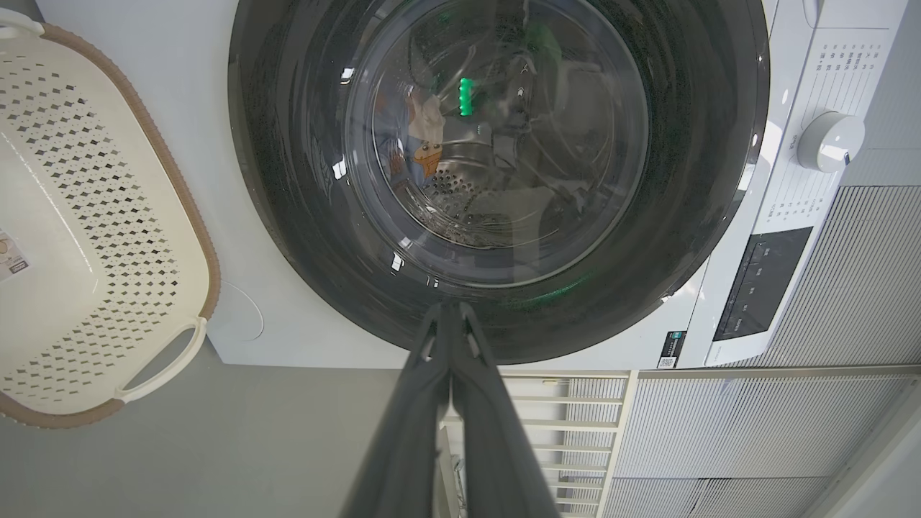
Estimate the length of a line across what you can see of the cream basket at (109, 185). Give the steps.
Actual size ≈ 29.8 cm
Opposite edges: (109, 60), (109, 414)
Size in pixels = 414 - 60 = 354 px
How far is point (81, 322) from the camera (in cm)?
35.0
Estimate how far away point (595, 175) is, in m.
0.352
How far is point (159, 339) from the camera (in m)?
0.338
